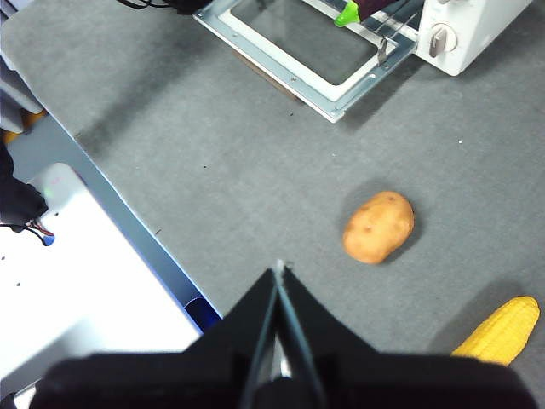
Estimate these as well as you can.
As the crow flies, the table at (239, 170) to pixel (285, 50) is 21.3 cm.
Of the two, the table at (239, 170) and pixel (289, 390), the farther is the table at (239, 170).
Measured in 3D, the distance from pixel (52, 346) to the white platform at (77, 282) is 8.1 cm.
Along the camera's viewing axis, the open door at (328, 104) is 49.1 cm out.
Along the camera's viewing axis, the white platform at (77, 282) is 50.4 cm out.
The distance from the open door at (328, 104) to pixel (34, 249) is 44.3 cm.
